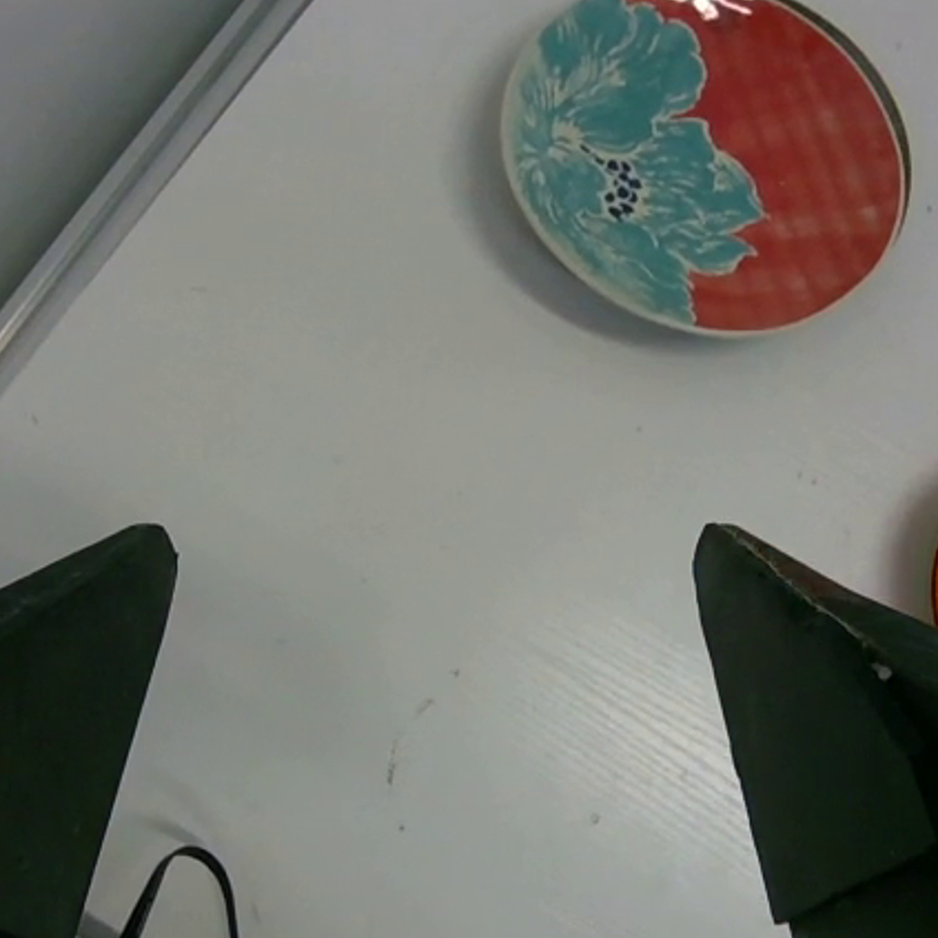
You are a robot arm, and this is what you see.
Pulling the flowered plate seen at 706,149 to centre it in the picture: is the trailing edge its left or right side?
Answer:
right
Swinging the camera left or right: which one points it more at the flowered plate seen at 706,149?
Answer:
right
